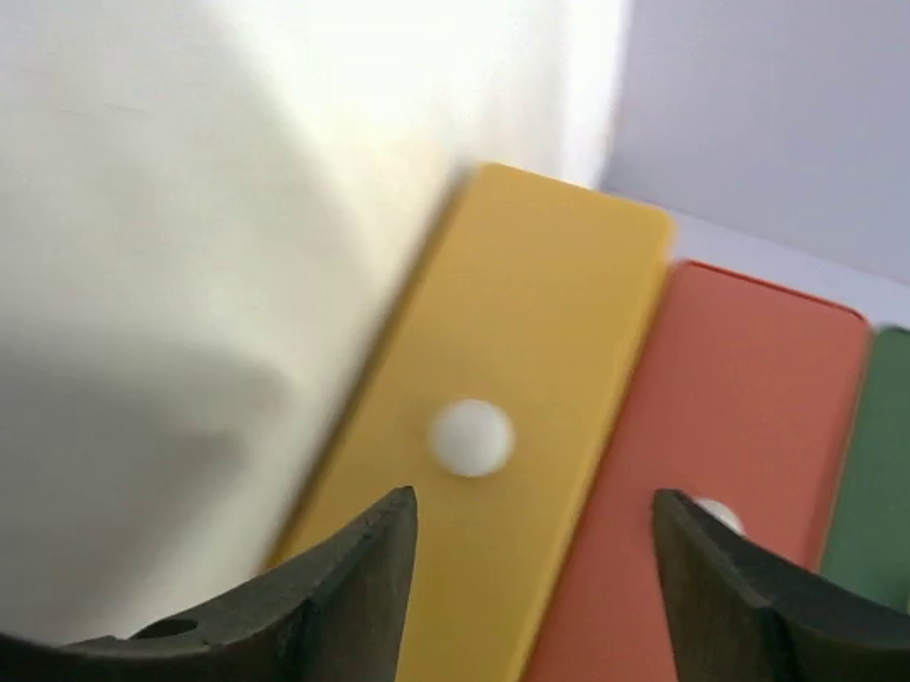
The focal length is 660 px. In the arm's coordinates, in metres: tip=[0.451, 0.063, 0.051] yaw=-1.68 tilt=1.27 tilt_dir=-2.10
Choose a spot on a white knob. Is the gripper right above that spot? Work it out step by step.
White knob: pixel (471, 436)
Going straight down, the gripper lands at: (279, 418)
Gap right in the image ≈ 0.015 m
Gap up in the image ≈ -0.021 m
Image right, in the arm's axes = (cos(yaw), sin(yaw)) = (cos(-1.68), sin(-1.68)) = (-0.109, -0.994)
Image up, in the arm's axes = (-sin(yaw), cos(yaw)) = (0.994, -0.109)
Move = gap right * image right + gap up * image up = 0.015 * (-0.109, -0.994) + (-0.021) * (0.994, -0.109) = (-0.023, -0.013) m
New position = tip + move = (0.451, 0.063) + (-0.023, -0.013) = (0.428, 0.050) m
Length of the move = sqrt((-0.023)^2 + (-0.013)^2) = 0.026 m
Lined up (within 0.02 m)? 0.026 >= 0.02, so no
